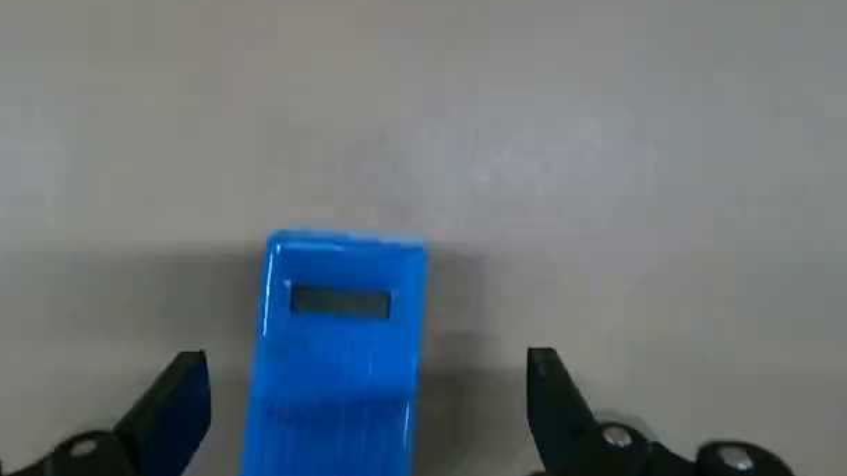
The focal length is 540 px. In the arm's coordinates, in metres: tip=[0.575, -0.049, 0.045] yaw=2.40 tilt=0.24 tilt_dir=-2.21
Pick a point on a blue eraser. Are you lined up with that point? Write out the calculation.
Blue eraser: pixel (338, 351)
Spot straight below the gripper: (373, 350)
Offset right in the image ≈ -0.010 m
Offset up in the image ≈ 0.000 m
Image right, in the arm's axes = (cos(yaw), sin(yaw)) = (cos(2.40), sin(2.40)) = (-0.737, 0.675)
Image up, in the arm's axes = (-sin(yaw), cos(yaw)) = (-0.675, -0.737)
Move = offset right × image right + offset up × image up = -0.010 × (-0.737, 0.675) + 0.000 × (-0.675, -0.737) = (0.007, -0.007) m
Target = tip + move = (0.575, -0.049) + (0.007, -0.007) = (0.582, -0.056) m
Length of the move = √(0.007² + (-0.007)²) = 0.010 m
Lined up (within 0.02 m)? 0.010 < 0.02, so yes
